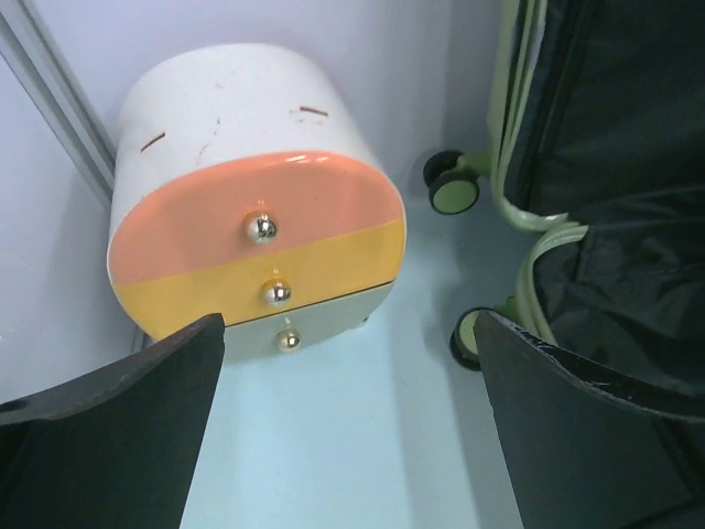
- Pixel (274, 34) vs the small shiny knob near (262, 229), which is nearer the lens?
- the small shiny knob near (262, 229)
- Guess how far pixel (586, 400) is from the lens. (Unit: inches)
- ~3.3 in
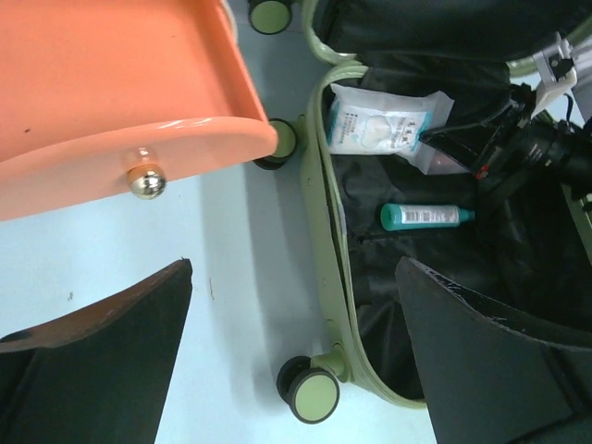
- The orange drawer near (111, 92) vs the wheel near (313, 393), which is nearer the lens?
- the orange drawer
- Guess how far the tube near (427, 216) is from the lens. (Unit: inches)
- ~20.4 in
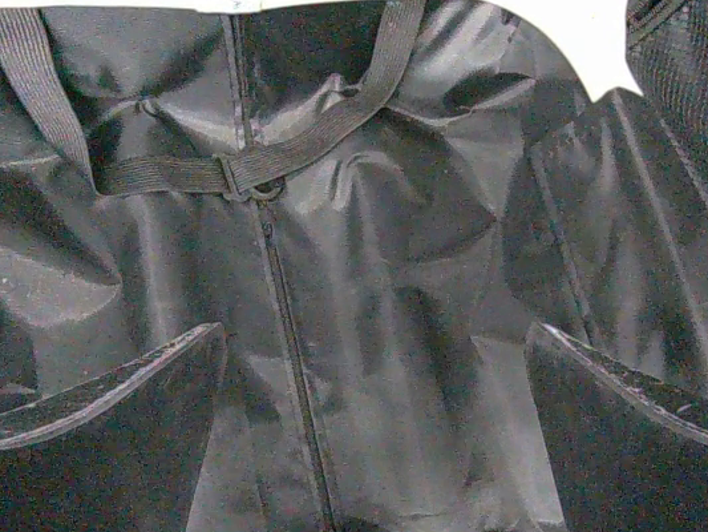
- Pixel (11, 443) vs the zip near (292, 351), which is nearer the lens?
- pixel (11, 443)
- Guess how far the black elastic strap near (306, 153) is from the lens. (Unit: inches)
- ~13.4 in
